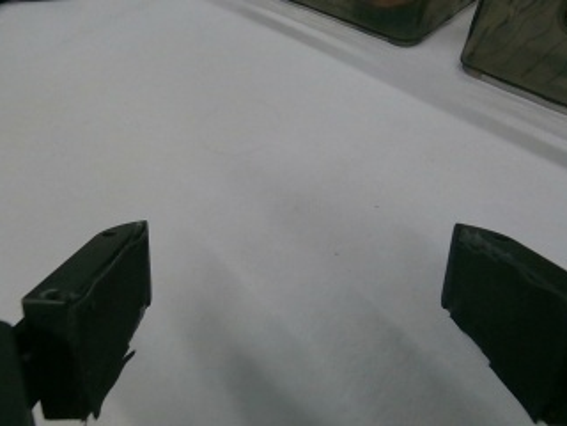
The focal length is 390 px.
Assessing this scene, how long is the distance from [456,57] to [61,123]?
8.20 inches

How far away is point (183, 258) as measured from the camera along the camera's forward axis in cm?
14.0

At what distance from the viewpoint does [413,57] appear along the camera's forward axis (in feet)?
0.673

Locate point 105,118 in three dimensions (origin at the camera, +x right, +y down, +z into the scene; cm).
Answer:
(-9.3, -5.0, 19.5)

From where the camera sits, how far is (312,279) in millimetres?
132

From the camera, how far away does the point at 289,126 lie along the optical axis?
18.0 cm

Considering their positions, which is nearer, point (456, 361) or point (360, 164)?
point (456, 361)

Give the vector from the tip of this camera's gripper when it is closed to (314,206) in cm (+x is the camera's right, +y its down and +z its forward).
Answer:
(1.0, -0.9, 3.8)

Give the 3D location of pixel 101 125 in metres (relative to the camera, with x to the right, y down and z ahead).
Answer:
(-0.094, -0.045, 0.192)

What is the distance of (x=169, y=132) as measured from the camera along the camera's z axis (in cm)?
18.4

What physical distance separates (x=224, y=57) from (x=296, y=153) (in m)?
0.091

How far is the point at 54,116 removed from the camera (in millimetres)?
201

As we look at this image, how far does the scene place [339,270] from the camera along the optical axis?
5.25 inches

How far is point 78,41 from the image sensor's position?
0.248 m

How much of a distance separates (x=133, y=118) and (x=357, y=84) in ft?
0.377

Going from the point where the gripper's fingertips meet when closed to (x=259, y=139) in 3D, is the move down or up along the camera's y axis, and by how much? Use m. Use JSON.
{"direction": "up", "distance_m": 0.040}

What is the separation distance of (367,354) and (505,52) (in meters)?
0.146

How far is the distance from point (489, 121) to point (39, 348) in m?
0.182

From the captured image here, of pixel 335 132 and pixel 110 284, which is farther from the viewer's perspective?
pixel 335 132

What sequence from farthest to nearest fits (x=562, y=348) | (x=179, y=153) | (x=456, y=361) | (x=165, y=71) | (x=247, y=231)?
(x=165, y=71), (x=179, y=153), (x=247, y=231), (x=456, y=361), (x=562, y=348)

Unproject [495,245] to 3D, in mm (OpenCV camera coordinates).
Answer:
(43, 7, 81)

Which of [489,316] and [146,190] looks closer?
[489,316]

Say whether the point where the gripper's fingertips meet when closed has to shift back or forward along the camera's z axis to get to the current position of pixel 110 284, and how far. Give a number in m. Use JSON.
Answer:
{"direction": "back", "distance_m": 0.043}

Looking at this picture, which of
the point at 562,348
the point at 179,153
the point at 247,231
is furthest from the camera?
the point at 179,153

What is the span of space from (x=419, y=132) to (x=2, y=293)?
0.179 meters

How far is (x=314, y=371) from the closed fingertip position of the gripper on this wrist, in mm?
41

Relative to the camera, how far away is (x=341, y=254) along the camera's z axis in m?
0.137
